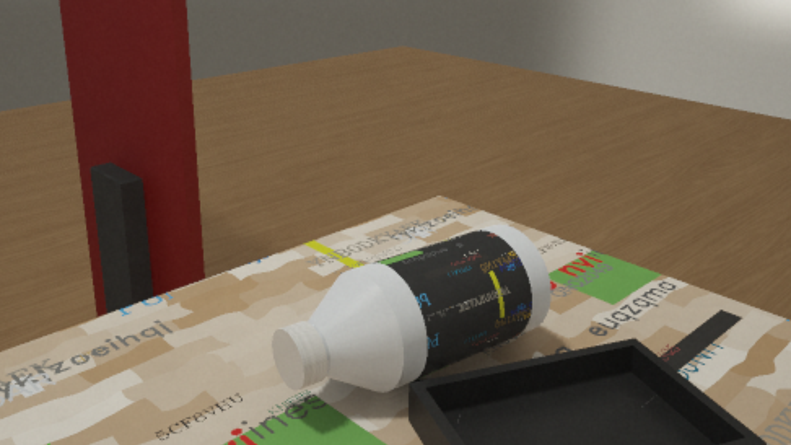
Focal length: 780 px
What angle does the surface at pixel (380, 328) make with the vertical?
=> 28°
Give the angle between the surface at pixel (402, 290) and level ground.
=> 32°
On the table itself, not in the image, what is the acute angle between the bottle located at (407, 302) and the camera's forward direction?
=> 52°
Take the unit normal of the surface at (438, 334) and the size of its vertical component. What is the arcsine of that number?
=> 9°
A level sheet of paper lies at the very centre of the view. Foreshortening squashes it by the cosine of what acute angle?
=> 67°
